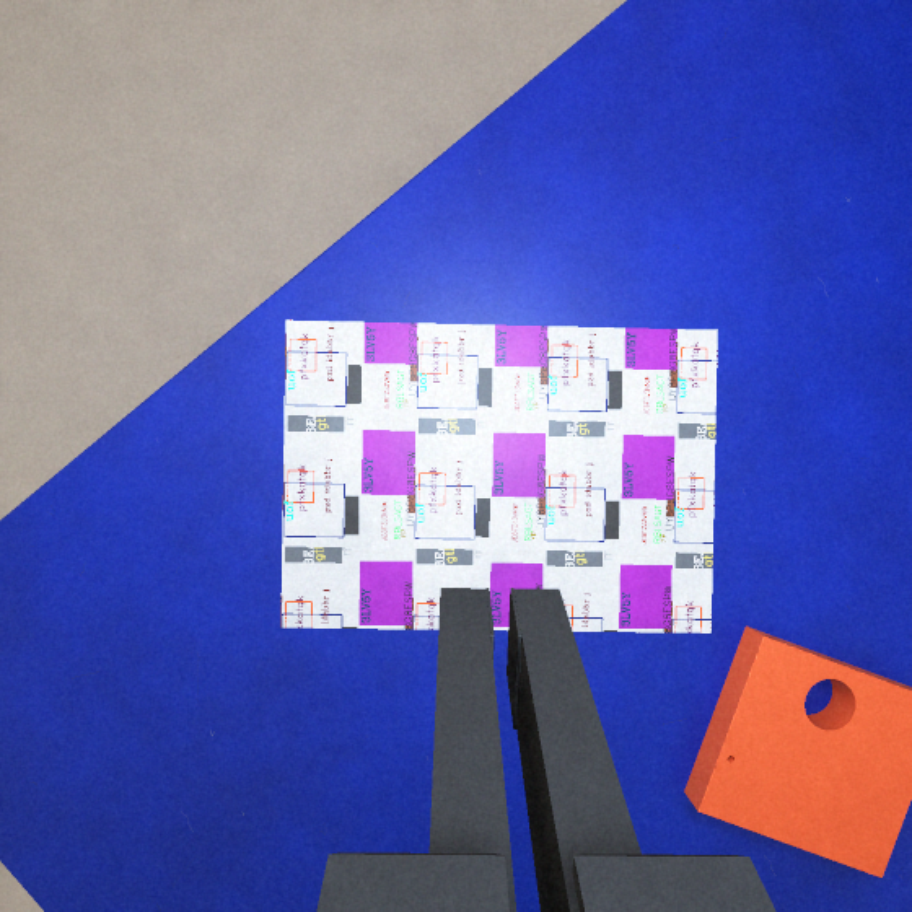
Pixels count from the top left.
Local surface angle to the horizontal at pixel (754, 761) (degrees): 0 degrees
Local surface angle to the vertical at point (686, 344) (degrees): 90 degrees
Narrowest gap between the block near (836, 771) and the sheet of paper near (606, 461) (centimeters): 2.1 centimeters
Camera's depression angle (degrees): 89 degrees
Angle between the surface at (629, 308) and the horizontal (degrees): 0 degrees
